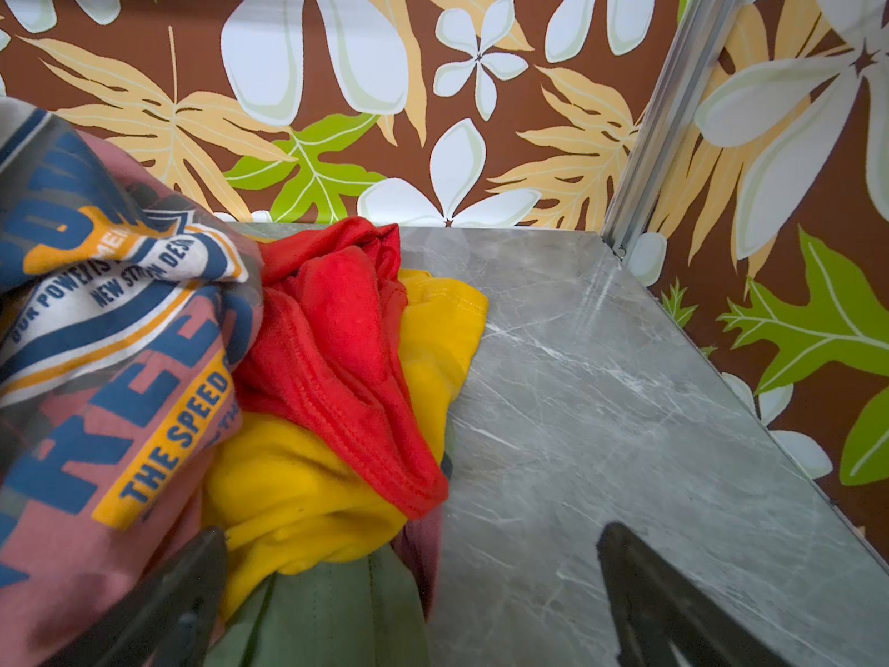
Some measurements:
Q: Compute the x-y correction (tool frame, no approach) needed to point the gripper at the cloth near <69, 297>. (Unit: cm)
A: 10.4 to the left, then 4.4 up
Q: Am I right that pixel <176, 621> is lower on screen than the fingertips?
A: yes
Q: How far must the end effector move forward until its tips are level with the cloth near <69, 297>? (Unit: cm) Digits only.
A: 4.7
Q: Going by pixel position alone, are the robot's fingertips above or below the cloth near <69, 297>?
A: below
